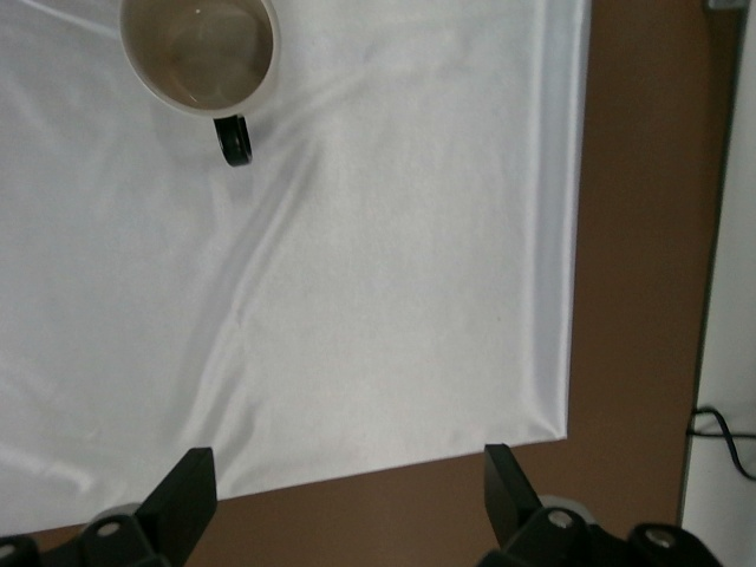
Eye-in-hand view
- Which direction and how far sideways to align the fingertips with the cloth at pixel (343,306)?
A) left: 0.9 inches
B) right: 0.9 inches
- A
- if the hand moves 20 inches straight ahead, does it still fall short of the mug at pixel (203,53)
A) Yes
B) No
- B
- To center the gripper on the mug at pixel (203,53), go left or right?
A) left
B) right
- A
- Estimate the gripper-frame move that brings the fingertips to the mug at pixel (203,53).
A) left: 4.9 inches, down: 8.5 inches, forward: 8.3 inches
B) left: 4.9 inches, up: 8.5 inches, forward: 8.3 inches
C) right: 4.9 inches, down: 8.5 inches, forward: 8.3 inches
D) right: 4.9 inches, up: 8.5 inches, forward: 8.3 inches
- B
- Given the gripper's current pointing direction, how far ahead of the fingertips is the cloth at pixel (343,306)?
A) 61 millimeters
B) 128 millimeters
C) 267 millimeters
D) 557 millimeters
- C
